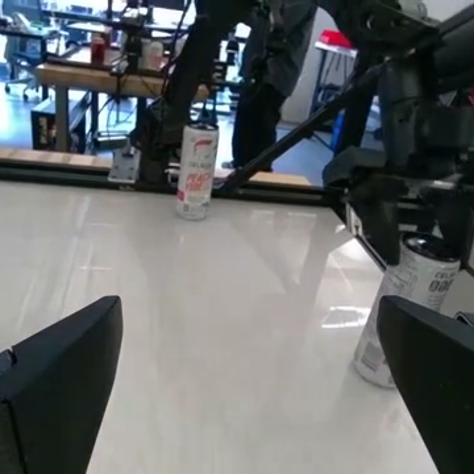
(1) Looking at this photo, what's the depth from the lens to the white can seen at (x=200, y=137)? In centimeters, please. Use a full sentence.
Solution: From the lens, the white can seen at (x=200, y=137) is about 68.2 cm away.
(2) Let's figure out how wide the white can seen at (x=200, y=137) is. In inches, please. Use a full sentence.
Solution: Width-wise, the white can seen at (x=200, y=137) comes in at 2.2 in.
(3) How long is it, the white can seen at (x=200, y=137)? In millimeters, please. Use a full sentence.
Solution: The real-world length of the white can seen at (x=200, y=137) comes to approximately 169 mm.
